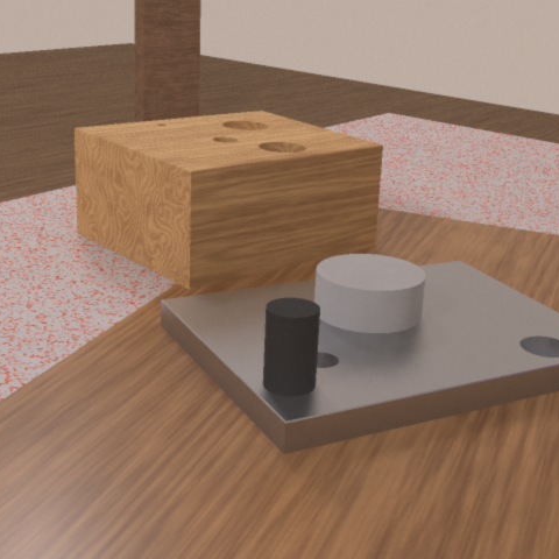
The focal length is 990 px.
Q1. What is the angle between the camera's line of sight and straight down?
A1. ~70°.

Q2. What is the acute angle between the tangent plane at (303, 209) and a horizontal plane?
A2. ~90°.

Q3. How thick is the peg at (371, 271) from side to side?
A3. ~0.053 metres.

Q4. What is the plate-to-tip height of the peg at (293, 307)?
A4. ~0.034 metres.

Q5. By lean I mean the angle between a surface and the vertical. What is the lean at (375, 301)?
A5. ~0°.

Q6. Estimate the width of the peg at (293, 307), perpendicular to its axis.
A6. ~0.022 metres.

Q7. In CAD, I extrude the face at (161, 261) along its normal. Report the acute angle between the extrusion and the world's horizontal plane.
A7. ~0°.

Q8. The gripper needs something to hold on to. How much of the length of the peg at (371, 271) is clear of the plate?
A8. ~0.021 metres.

